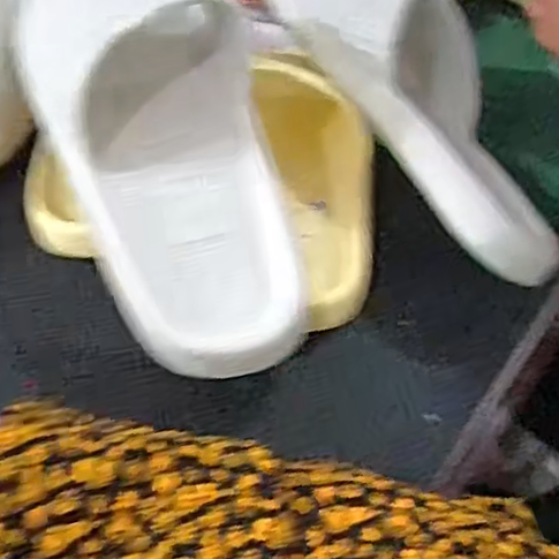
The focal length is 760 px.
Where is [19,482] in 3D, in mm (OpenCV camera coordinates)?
(-90, 70, 262)

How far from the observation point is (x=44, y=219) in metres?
0.438

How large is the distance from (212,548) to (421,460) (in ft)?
0.468

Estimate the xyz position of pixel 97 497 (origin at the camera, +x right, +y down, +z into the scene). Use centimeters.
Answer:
(-6.4, 7.6, 26.7)

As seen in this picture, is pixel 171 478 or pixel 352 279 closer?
pixel 171 478

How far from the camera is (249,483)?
10.98 inches

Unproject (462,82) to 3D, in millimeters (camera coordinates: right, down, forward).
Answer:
(121, -130, 496)

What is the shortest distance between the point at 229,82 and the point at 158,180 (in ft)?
0.233

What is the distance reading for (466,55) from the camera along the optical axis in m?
0.491

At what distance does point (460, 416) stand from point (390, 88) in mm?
193

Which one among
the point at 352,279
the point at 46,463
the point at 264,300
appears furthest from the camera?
the point at 352,279

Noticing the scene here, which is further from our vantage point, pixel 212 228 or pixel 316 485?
pixel 212 228

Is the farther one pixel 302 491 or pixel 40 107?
pixel 40 107

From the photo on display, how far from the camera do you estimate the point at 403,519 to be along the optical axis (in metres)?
0.280

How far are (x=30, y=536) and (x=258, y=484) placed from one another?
81 mm

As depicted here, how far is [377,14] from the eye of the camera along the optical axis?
1.499ft

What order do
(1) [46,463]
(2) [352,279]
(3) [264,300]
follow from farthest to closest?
(2) [352,279]
(3) [264,300]
(1) [46,463]

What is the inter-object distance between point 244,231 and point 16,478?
170mm

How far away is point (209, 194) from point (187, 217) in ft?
0.058

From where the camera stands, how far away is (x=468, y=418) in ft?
1.254

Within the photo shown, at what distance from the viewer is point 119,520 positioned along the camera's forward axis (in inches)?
10.55

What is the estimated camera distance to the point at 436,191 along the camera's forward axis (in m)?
0.411

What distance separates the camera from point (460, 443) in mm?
377
